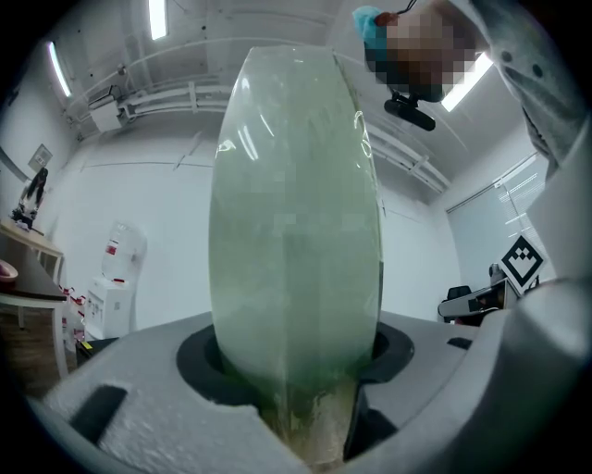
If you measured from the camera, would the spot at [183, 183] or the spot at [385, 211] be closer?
The spot at [183, 183].
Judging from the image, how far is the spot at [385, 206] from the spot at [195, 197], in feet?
7.2 feet.
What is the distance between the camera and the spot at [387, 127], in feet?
5.1 feet.
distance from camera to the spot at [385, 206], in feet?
5.5 feet.
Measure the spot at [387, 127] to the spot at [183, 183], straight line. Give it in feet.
9.1 feet.
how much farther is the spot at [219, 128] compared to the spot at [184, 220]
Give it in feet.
1.6 feet.
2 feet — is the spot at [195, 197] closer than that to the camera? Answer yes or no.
No.
